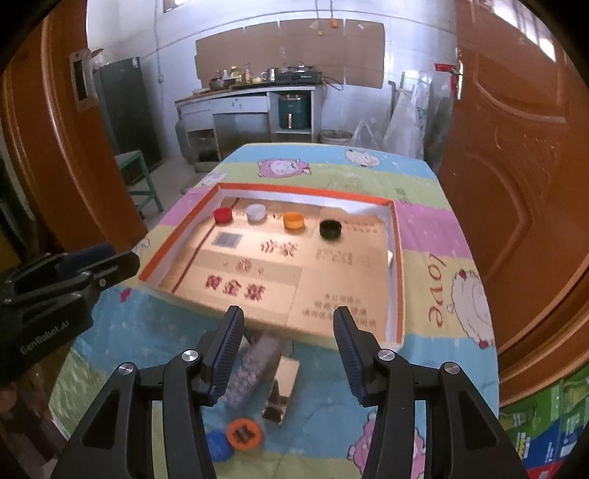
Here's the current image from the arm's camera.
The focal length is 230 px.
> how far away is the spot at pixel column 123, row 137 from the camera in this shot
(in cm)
approx. 174.6 centimetres
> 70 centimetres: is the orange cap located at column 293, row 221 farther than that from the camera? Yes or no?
no
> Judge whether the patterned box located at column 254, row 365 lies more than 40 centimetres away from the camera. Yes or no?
no
